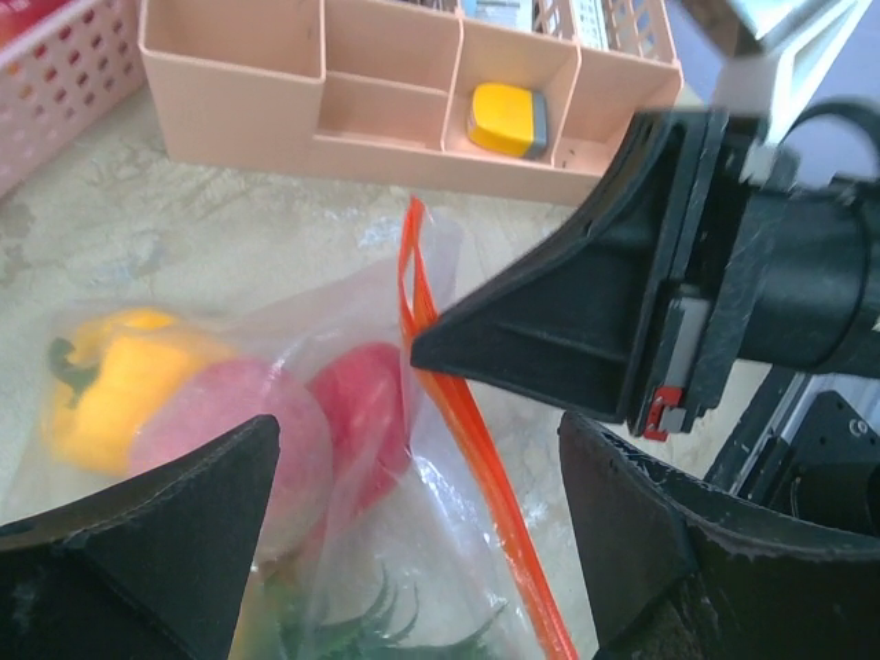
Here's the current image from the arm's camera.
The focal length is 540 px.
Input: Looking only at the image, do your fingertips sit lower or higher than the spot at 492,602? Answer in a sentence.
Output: The fingertips are higher in the image.
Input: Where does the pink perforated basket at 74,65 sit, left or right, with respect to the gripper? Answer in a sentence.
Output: For the pink perforated basket at 74,65, it's left.
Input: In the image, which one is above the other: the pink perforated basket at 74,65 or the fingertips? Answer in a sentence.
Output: The pink perforated basket at 74,65 appears above the fingertips in the image.
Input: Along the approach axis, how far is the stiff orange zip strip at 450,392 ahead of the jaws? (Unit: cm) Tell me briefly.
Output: Roughly 4.8 cm.
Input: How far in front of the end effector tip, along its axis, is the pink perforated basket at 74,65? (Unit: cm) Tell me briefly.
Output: About 19.7 cm along the axis.
